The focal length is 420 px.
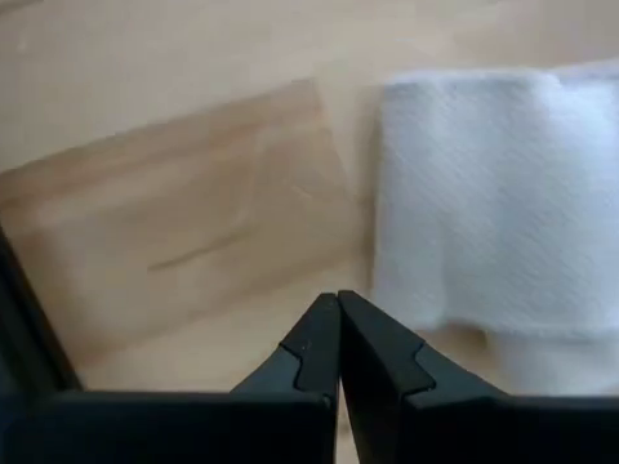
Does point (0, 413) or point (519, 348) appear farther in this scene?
point (519, 348)

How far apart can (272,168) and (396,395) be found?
0.295ft

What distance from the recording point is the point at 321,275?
0.144 m

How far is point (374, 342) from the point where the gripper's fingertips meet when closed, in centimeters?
3.5

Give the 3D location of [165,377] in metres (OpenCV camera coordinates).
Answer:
(-0.050, 0.051, 0.143)

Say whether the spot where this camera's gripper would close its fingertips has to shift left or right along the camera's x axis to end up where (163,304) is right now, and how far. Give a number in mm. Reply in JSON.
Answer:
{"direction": "left", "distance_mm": 55}

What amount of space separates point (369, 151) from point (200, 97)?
5.6cm

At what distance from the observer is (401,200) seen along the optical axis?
13.6 cm

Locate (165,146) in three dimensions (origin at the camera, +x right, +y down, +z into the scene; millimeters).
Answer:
(-45, -27, 129)

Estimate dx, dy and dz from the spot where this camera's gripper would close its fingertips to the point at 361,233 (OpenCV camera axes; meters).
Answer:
(0.011, -0.019, 0.034)

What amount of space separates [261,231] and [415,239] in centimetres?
5.1

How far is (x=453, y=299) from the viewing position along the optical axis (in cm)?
14.1

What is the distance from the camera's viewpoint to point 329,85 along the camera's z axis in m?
0.133

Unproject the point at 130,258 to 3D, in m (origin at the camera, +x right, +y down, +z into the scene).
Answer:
(-0.058, 0.009, 0.134)

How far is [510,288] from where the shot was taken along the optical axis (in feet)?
0.453

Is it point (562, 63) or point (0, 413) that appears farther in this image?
point (562, 63)

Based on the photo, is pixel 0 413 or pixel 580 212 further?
pixel 580 212

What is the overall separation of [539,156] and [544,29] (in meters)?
0.044

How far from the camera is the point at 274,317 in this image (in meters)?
0.145

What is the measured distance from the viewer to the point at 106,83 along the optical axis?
124mm

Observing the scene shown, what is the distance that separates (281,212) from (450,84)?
0.068 metres

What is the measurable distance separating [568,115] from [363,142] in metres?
0.063

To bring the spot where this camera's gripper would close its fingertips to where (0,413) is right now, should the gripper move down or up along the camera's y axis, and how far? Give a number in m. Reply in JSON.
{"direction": "down", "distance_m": 0.030}

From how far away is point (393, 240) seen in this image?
0.456 ft

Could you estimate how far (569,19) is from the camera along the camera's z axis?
0.457ft
